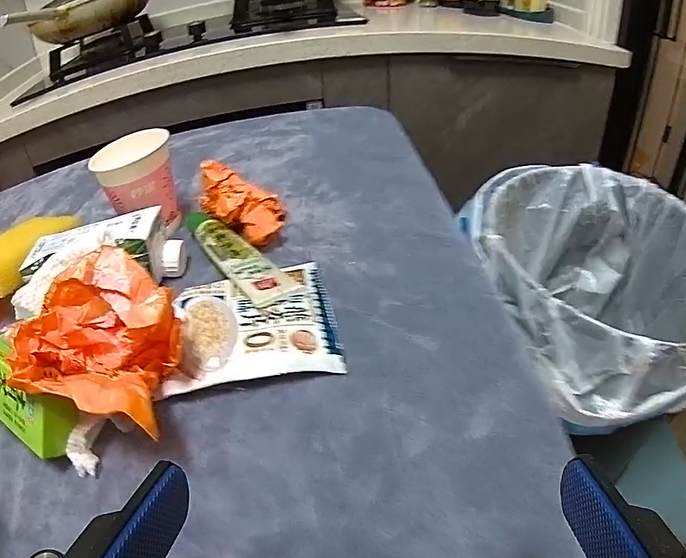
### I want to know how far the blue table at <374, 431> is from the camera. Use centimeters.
Around 22.4cm

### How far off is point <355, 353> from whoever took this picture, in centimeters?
Around 26.5cm

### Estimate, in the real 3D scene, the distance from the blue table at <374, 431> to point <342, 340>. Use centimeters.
Around 6.5cm

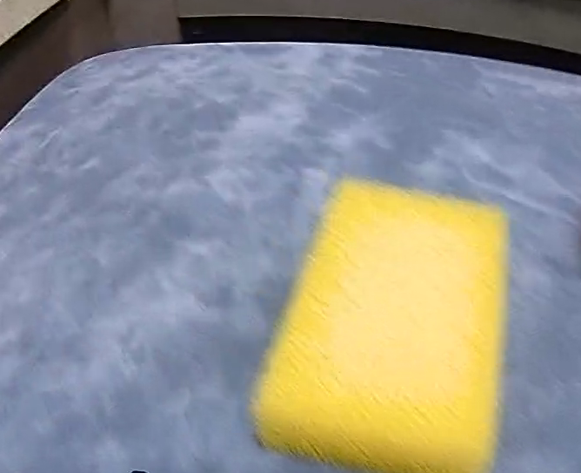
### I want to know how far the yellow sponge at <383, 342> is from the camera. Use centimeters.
Around 17.1cm

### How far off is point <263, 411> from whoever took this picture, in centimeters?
Around 16.0cm

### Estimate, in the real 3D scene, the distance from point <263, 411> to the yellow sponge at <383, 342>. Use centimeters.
Around 4.5cm

